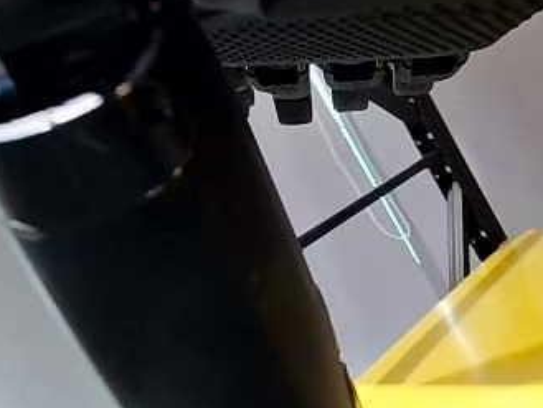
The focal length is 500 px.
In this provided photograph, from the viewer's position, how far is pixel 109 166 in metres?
0.05

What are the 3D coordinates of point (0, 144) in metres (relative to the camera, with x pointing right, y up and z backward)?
(-0.027, 0.006, -0.052)

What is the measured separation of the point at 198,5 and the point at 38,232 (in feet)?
0.10

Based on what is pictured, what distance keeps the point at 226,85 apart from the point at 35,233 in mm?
27

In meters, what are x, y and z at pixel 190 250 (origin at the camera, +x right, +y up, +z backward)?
(-0.009, -0.005, -0.056)

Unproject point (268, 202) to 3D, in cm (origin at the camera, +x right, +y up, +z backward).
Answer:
(0.0, 0.0, -6.4)

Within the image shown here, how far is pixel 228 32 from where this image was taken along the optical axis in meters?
0.07

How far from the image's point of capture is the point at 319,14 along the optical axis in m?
0.06

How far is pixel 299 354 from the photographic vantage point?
6.6 cm

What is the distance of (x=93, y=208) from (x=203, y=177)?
0.039ft

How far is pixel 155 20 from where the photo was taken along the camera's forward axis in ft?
0.17

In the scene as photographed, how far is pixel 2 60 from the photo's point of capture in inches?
2.13

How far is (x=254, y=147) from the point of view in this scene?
0.07 m

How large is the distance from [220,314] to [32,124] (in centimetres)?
2.8

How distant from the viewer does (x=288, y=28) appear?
0.07 m

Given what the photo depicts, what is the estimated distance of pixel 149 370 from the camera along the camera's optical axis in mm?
60

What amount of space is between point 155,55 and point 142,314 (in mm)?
28
